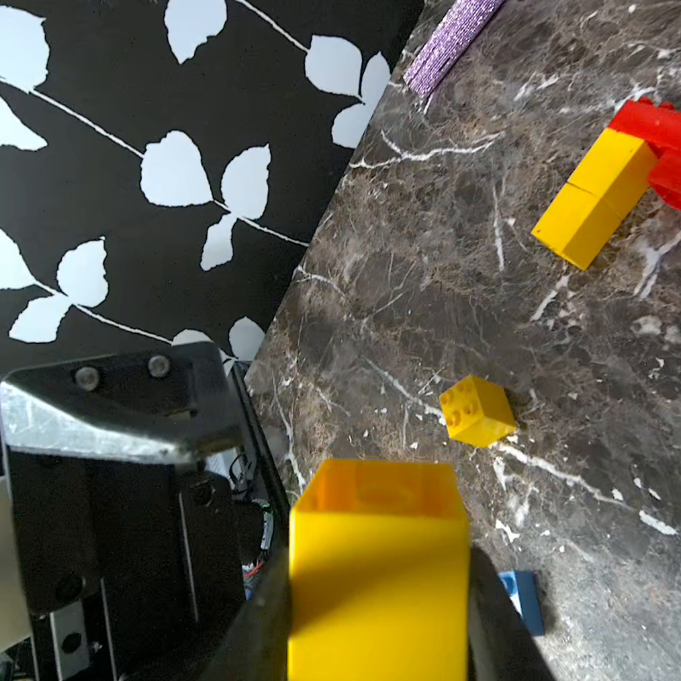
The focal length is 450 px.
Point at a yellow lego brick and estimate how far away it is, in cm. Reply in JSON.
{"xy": [379, 551], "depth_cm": 8.1}
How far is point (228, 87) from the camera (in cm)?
61.6
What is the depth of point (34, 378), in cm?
12.9
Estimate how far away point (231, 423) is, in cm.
11.5
